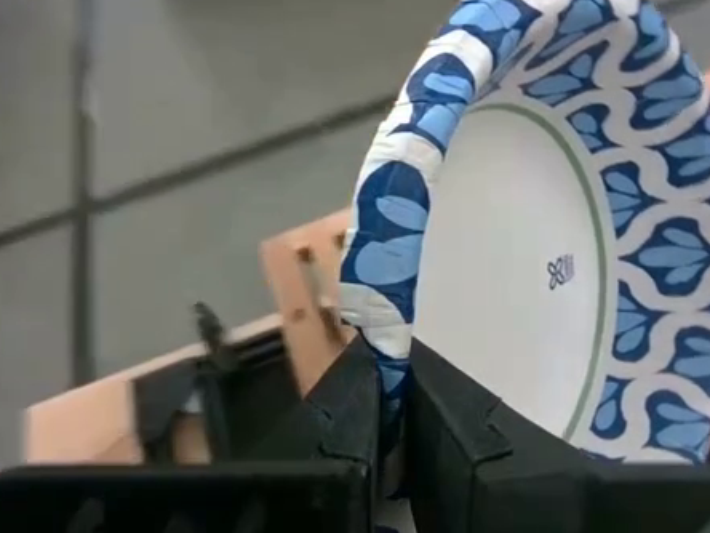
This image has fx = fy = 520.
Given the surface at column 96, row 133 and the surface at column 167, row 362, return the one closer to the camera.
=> The surface at column 167, row 362, I think.
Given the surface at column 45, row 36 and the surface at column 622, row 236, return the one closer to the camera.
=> The surface at column 622, row 236, I think.
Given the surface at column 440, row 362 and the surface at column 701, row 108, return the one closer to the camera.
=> The surface at column 440, row 362, I think.
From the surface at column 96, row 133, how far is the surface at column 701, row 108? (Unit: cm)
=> About 203.5 centimeters apart.
